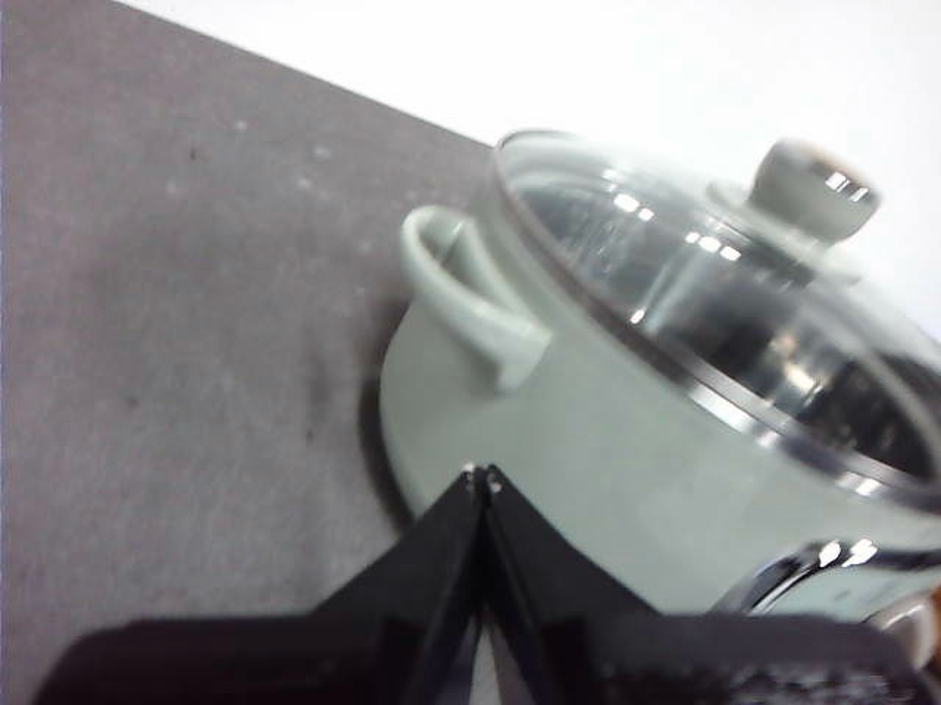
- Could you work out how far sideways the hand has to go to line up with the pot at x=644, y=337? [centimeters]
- right 4.8 cm
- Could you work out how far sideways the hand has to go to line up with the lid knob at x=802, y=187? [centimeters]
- right 12.0 cm
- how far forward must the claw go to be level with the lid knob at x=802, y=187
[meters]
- 0.144 m
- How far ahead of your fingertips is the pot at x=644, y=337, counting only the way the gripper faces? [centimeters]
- 7.0 cm
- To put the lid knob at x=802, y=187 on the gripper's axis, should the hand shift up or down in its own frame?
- up
